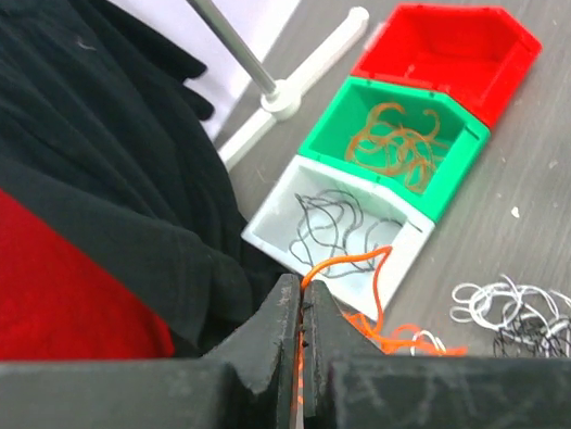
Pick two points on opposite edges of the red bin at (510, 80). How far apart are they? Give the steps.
Actual size ≈ 18.4 cm
Opposite edges: (384, 24), (524, 79)
Size in pixels = sqrt((524 - 384)^2 + (79 - 24)^2) = 150 px
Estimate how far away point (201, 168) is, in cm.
61.9
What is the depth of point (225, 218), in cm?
62.8
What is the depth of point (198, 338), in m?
0.32
